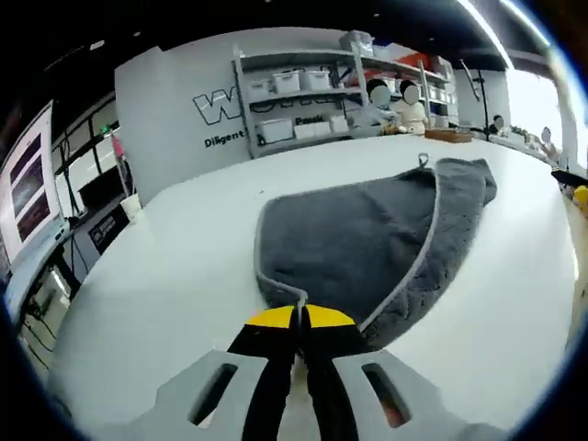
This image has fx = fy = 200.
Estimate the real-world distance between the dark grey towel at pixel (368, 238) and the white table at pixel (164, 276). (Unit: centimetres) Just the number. 27.8
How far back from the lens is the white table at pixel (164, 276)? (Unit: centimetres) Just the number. 22.1
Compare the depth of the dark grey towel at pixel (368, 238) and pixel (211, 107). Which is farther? pixel (211, 107)
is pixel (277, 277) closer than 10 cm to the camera No.
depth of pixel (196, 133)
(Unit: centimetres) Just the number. 211.2
